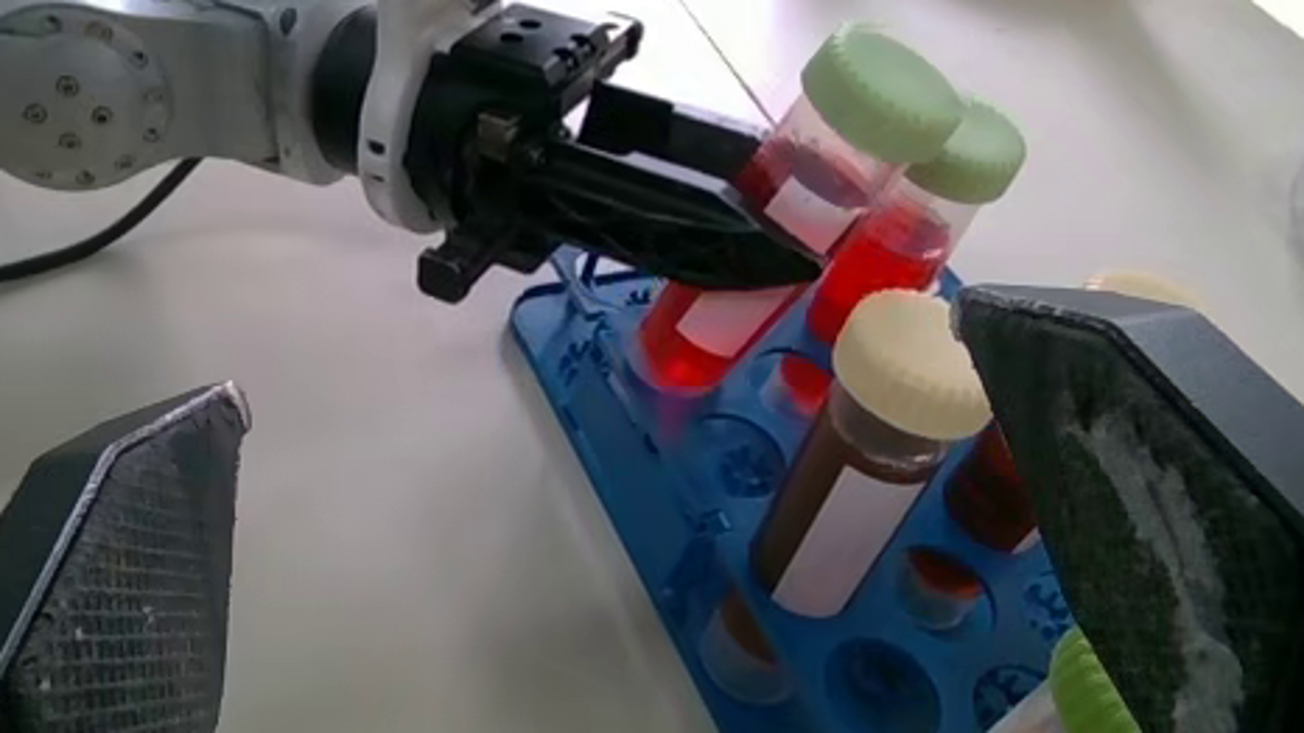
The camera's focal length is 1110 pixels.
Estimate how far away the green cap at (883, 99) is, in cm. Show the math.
Real size ≈ 3.6 cm
Opposite edges: (817, 49), (945, 145)
Apparent size = √((945 − 817)² + (145 − 49)²) = 160 px
Distance = focal length × real size ÷ apparent size = 1110 × 3.6 ÷ 160 = 25.0 cm
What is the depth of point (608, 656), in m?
0.290
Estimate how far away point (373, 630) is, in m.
0.277
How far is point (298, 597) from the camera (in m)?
0.278
